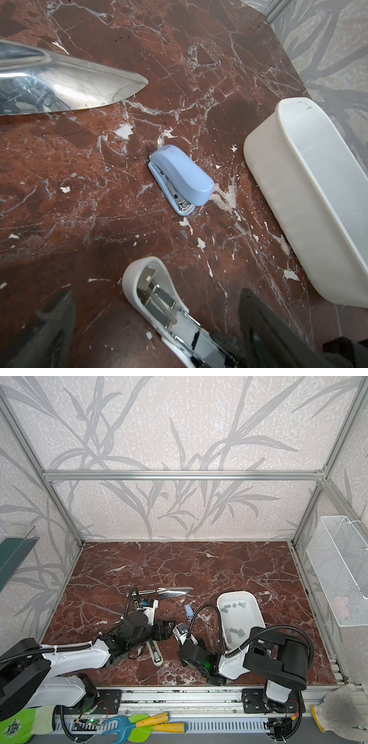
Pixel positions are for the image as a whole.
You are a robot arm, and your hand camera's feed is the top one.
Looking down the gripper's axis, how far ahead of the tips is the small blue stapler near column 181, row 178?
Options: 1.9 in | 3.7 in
3.7 in

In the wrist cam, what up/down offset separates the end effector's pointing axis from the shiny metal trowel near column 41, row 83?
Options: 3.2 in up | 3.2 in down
3.2 in up

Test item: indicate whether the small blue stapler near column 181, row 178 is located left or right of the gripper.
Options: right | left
right

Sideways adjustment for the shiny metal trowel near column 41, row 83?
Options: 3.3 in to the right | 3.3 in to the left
3.3 in to the left

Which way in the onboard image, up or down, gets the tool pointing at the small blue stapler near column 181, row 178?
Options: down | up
up

